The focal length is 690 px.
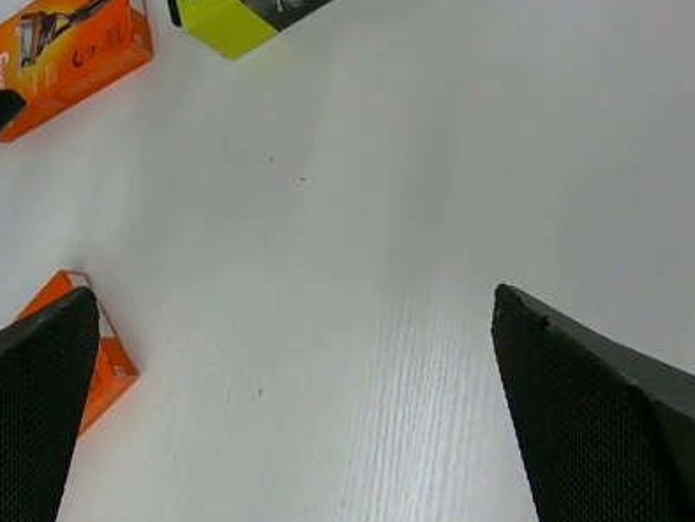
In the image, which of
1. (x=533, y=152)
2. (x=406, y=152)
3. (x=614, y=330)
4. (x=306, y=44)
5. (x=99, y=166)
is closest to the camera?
(x=614, y=330)

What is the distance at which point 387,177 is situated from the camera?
41.7cm

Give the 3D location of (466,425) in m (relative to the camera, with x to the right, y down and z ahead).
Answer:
(0.062, 0.087, 0.377)

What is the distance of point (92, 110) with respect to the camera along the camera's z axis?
53.9cm

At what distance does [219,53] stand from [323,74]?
0.268 feet

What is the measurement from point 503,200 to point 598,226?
2.02 inches

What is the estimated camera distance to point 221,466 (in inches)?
17.30

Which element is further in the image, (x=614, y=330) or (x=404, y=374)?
(x=404, y=374)

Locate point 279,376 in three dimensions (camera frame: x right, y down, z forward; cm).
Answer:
(-4.2, 7.1, 43.0)

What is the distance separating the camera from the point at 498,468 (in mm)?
367

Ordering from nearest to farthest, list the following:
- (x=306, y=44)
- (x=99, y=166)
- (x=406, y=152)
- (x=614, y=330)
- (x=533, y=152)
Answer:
1. (x=614, y=330)
2. (x=533, y=152)
3. (x=406, y=152)
4. (x=306, y=44)
5. (x=99, y=166)

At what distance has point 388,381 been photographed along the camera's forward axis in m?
0.399

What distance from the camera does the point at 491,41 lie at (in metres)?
0.400

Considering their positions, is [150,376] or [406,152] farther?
[150,376]

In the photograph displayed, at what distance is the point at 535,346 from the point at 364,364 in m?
0.284

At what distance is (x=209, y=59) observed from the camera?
49.2 centimetres

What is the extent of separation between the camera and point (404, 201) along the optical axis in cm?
41.0

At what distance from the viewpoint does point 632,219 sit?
35.5 cm

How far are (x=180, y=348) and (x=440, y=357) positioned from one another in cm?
18.1

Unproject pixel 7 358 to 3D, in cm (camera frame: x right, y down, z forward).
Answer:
(-5.2, 1.5, 10.3)

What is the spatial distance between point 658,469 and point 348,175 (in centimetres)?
35.3

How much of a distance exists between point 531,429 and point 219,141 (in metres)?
0.385
